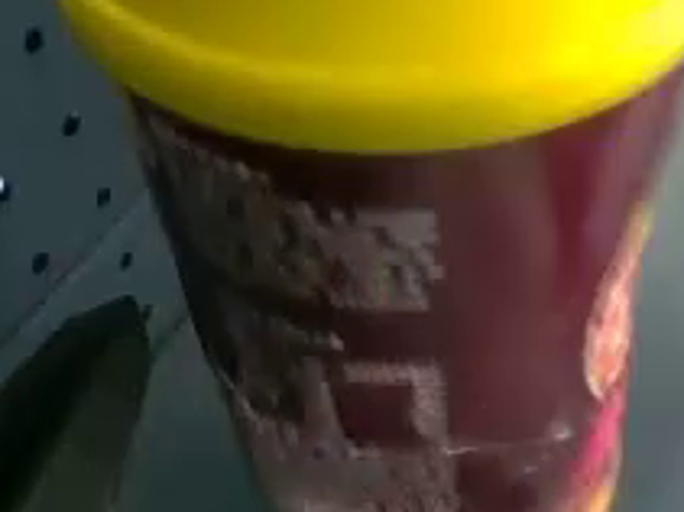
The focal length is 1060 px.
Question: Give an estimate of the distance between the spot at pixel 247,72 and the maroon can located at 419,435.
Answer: Approximately 0.056 metres.

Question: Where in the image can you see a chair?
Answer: I can't find the chair in this picture.

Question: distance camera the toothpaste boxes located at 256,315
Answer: The camera can't see the toothpaste boxes from here.

